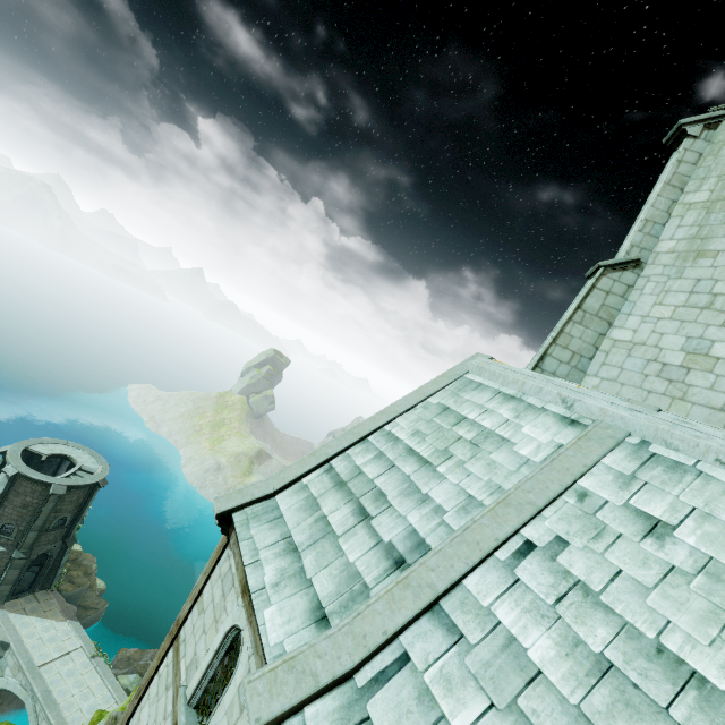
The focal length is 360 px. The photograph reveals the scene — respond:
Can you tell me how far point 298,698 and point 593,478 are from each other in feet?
16.6

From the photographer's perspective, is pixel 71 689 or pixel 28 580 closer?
pixel 71 689

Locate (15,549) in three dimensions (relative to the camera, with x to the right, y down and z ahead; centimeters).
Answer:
(-2558, 1381, 2670)

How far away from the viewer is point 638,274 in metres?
9.29

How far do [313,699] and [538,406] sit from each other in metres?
6.17

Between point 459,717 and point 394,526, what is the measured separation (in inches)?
101

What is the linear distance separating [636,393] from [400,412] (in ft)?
17.5

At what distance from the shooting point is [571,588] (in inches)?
177

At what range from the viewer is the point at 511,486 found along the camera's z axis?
19.9 ft

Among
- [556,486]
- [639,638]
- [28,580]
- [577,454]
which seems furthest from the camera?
[28,580]

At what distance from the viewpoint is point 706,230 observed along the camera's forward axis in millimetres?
8531

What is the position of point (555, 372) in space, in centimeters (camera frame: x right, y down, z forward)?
(501, 25, 941)

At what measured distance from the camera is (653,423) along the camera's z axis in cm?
608

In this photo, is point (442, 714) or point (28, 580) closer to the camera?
point (442, 714)

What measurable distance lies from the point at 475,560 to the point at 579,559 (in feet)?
4.34

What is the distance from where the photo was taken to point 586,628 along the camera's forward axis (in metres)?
4.11

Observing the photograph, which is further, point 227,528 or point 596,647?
point 227,528

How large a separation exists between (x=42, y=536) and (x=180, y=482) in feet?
130

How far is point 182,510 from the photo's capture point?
2406 inches

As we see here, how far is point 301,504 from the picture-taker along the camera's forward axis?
736 cm

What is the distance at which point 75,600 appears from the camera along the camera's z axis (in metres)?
31.3

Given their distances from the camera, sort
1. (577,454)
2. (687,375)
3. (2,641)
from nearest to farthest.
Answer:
(577,454) < (687,375) < (2,641)

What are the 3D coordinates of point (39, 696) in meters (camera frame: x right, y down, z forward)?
(-20.63, 21.28, 23.12)
